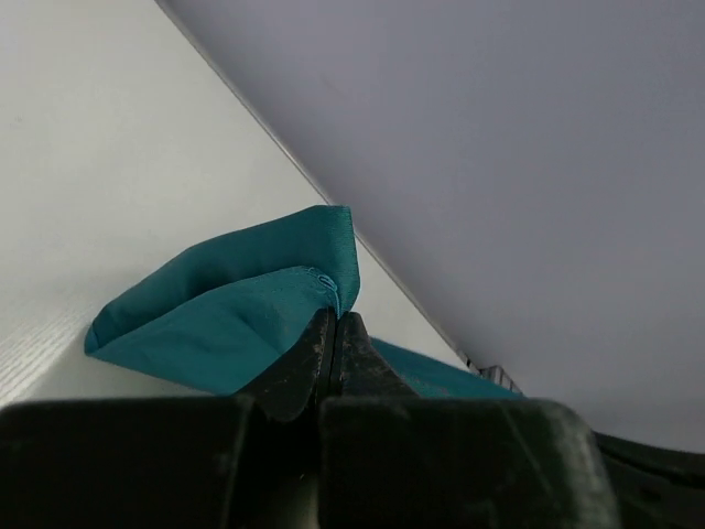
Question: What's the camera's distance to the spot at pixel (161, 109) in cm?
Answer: 40.1 centimetres

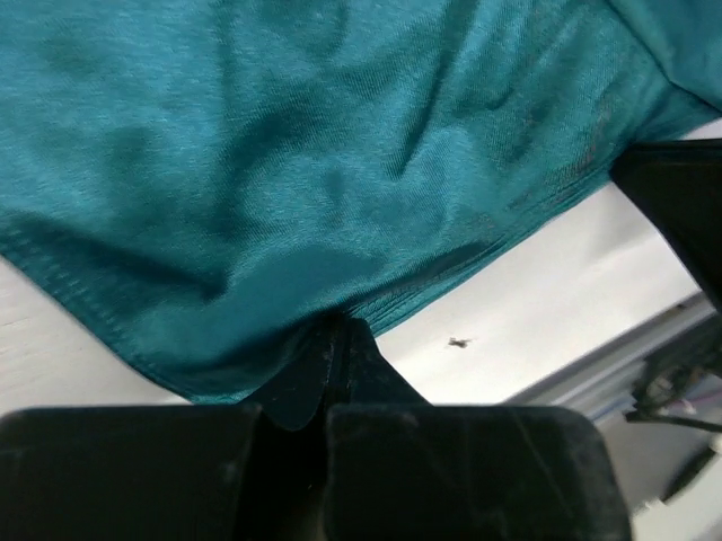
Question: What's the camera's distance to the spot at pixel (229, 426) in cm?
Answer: 3.4 centimetres

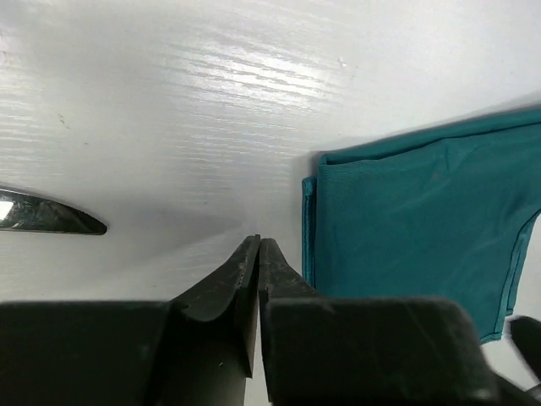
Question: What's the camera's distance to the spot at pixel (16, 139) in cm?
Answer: 11.1 centimetres

